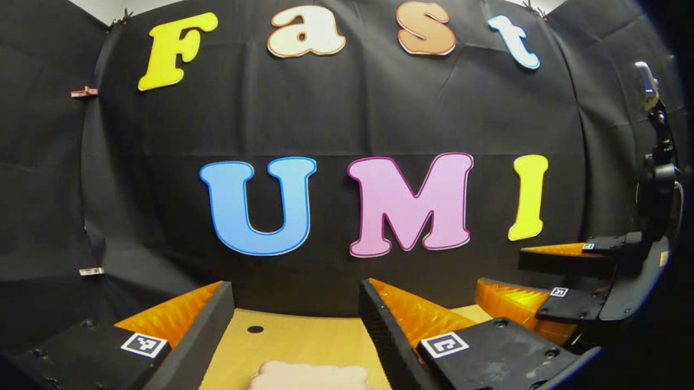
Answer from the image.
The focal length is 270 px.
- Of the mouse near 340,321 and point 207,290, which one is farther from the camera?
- mouse not found
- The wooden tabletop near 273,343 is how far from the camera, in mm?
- 697 millimeters
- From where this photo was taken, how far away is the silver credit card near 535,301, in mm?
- silver credit card not visible
